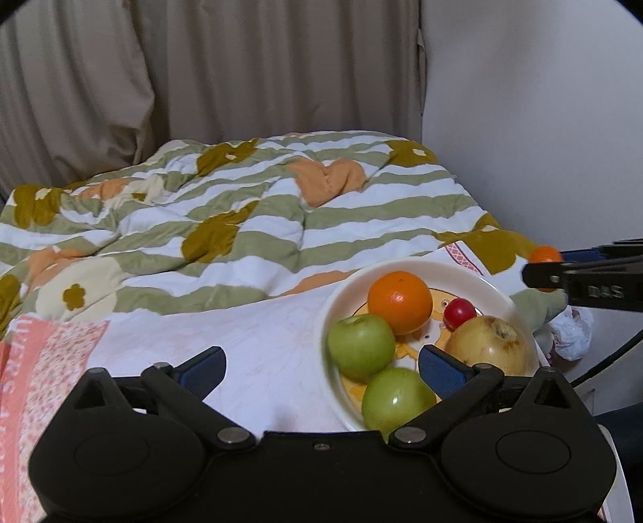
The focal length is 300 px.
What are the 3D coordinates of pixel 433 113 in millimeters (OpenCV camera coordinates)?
(449, -675, 1019)

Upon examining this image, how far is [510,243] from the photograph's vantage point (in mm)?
471

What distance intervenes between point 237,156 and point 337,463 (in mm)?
1090

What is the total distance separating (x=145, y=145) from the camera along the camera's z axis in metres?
0.977

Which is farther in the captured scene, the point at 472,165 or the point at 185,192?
the point at 472,165

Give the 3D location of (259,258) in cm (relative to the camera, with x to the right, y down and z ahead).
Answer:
(-11.5, -4.1, 54.8)

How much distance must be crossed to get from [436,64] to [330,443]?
49.63 inches

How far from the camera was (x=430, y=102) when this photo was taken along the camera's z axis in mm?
1008

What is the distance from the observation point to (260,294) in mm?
512

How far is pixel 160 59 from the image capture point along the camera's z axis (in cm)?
78.0

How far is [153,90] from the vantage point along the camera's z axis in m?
0.855

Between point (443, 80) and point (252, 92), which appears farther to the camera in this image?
point (252, 92)

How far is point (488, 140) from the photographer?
0.776m

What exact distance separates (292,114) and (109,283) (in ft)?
3.216

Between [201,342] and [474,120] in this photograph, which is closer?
[201,342]

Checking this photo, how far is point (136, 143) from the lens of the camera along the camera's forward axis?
3.133 feet

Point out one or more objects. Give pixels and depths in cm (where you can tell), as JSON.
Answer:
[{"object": "small red fruit", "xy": [459, 313], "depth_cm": 25.2}, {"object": "crumpled white bag", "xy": [573, 334], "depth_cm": 53.6}, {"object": "yellow apple", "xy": [486, 345], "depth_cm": 19.0}, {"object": "white wall", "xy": [543, 101], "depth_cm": 50.9}, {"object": "pink patterned cloth", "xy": [44, 346]}, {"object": "striped floral quilt", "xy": [249, 209], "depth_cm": 71.6}]

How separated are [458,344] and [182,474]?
20.6 centimetres
